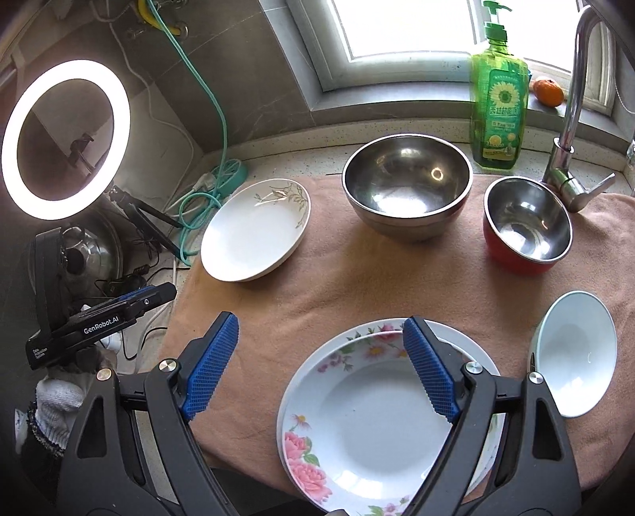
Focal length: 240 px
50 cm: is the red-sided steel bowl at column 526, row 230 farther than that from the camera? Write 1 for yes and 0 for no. 0
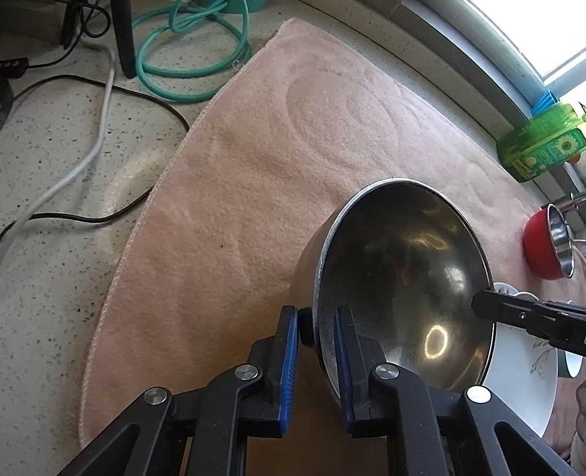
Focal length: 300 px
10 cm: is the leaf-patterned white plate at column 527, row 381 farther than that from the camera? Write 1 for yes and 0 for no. 1
